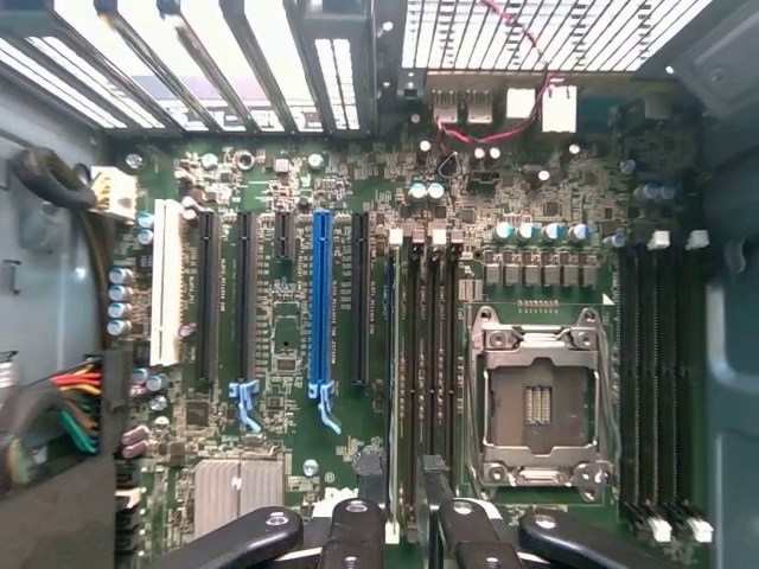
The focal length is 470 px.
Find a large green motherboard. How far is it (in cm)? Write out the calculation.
Pixel: (368, 293)
Opposite edges: (136, 341), (698, 319)
Size in pixels = sqrt((698 - 136)^2 + (341 - 319)^2) = 562 px
Actual size: about 30.6 cm
Depth = focal length * actual size / size in pixels = 470 * 30.6 / 562 = 25.6 cm
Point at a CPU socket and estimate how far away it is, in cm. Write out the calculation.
Pixel: (536, 394)
Opposite edges: (537, 486), (541, 325)
Size in pixels = sqrt((541 - 537)^2 + (486 - 325)^2) = 161 px
Actual size: about 8.5 cm
Depth = focal length * actual size / size in pixels = 470 * 8.5 / 161 = 24.8 cm
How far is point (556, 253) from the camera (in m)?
0.255
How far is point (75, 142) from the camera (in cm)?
23.4
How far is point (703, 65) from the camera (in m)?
0.194
